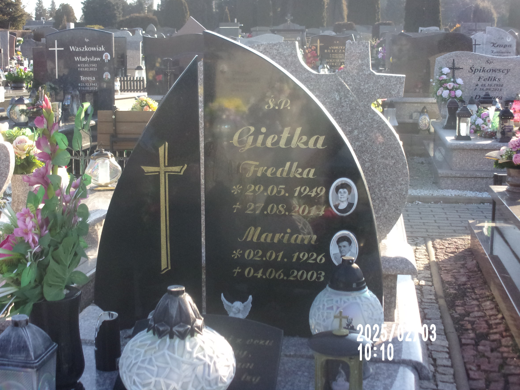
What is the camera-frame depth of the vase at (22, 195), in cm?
473.1
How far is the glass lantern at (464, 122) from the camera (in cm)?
814.4
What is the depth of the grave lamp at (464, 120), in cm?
814.4
